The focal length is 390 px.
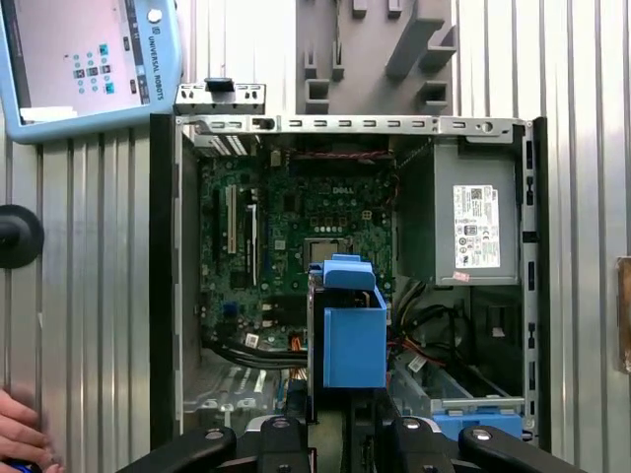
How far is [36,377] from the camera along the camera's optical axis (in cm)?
50.1

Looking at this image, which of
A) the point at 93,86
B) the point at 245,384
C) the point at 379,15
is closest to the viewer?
the point at 245,384

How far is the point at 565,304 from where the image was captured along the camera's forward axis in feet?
1.729

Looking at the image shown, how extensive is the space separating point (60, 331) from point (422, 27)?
56.5 cm

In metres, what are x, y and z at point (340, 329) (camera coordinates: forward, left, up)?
(0.122, -0.008, -0.028)

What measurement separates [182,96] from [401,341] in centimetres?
36.1

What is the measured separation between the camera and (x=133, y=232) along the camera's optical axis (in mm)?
507

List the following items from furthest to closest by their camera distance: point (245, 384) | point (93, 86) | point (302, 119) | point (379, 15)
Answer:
1. point (379, 15)
2. point (93, 86)
3. point (245, 384)
4. point (302, 119)

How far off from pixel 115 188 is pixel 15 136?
0.422 ft

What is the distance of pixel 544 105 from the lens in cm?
53.1

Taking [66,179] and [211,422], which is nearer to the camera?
[211,422]

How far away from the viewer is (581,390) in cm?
52.6

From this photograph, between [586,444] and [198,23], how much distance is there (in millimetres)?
775

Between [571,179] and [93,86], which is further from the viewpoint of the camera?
[571,179]

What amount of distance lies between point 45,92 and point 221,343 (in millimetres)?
383

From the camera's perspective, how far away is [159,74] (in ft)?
1.559

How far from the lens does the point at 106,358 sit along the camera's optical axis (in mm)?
504

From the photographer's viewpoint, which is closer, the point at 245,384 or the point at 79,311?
the point at 245,384

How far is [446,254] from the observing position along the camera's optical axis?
36.2cm

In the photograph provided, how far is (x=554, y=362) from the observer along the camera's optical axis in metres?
0.525

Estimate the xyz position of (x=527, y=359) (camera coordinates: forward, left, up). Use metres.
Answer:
(0.354, -0.194, -0.108)

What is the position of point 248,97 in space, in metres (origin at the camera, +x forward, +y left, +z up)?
(0.384, 0.066, 0.142)

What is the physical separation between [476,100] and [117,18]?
47.7cm
